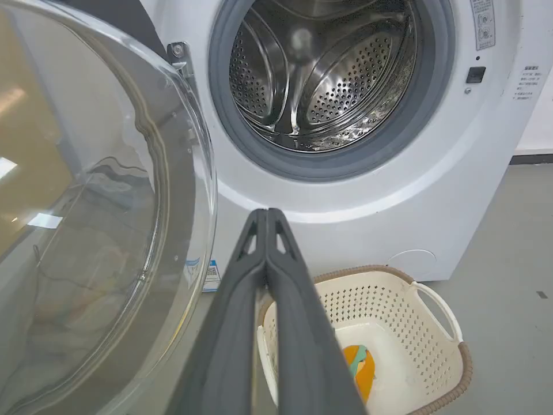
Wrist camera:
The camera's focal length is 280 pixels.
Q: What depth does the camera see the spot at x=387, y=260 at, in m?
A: Roughly 0.599 m.
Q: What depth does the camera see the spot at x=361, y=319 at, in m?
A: Roughly 0.602 m.
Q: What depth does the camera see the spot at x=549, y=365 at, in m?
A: Roughly 0.518 m.
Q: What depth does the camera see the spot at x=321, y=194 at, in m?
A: Roughly 0.510 m.
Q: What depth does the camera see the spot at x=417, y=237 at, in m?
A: Roughly 0.557 m.
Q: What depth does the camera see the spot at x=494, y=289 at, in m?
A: Roughly 0.657 m.
